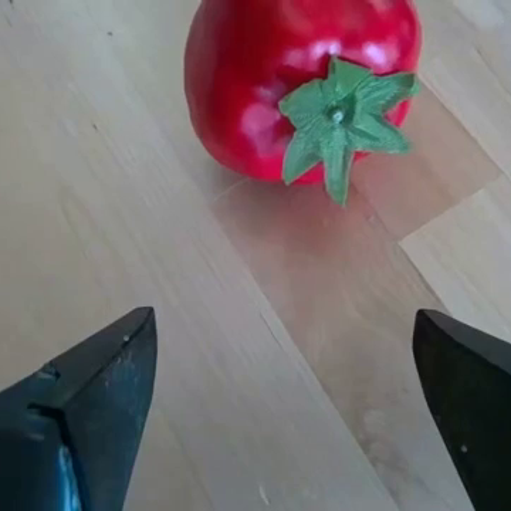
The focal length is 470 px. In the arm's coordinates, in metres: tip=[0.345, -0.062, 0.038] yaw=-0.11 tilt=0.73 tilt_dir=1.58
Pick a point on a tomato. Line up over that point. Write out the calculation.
Tomato: at (300, 64)
Where the gripper would land: (295, 360)
Gap right in the picture ≈ 0.005 m
Gap up in the picture ≈ 0.068 m
Picture right, in the arm's axes = (cos(yaw), sin(yaw)) = (cos(-0.11), sin(-0.11)) = (0.994, -0.110)
Picture up, in the arm's axes = (-sin(yaw), cos(yaw)) = (0.110, 0.994)
Move = gap right × picture right + gap up × picture up = 0.005 × (0.994, -0.110) + 0.068 × (0.110, 0.994) = (0.012, 0.067) m
Goal = tip + move = (0.345, -0.062) + (0.012, 0.067) = (0.357, 0.005) m
Distance to move = √(0.012² + 0.067²) = 0.068 m
Lined up already (within 0.02 m)? 0.068 ≥ 0.02, so no
